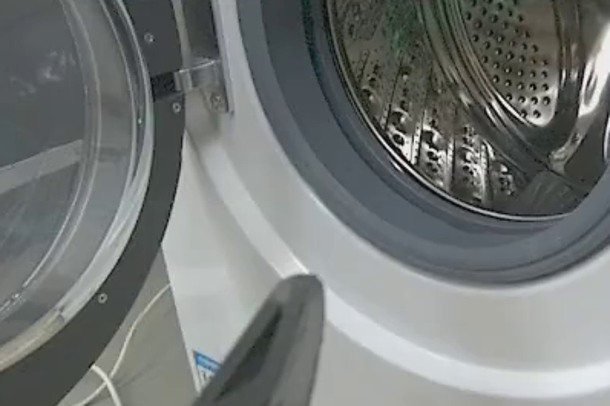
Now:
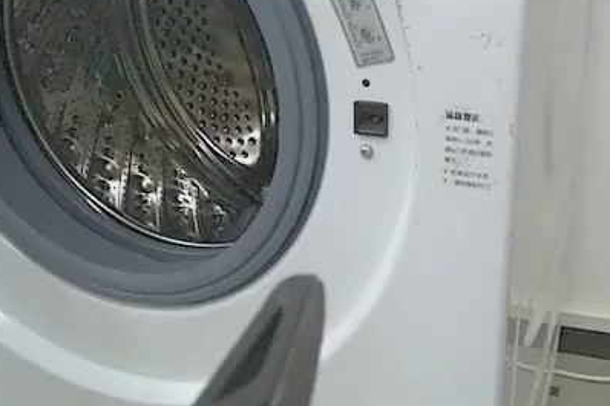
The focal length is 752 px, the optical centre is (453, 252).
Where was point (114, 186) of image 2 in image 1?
[407, 141]
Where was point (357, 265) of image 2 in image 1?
out of view
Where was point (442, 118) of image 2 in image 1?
out of view
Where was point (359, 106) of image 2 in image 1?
out of view
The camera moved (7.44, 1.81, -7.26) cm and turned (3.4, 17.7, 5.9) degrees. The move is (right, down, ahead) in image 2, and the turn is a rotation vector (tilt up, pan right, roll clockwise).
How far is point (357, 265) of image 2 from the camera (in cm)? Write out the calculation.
Match in image 1: out of view, so can't triangulate
Depth ≈ 51.6 cm
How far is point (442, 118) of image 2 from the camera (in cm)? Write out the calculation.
Match in image 1: out of view, so can't triangulate
Depth ≈ 44.0 cm
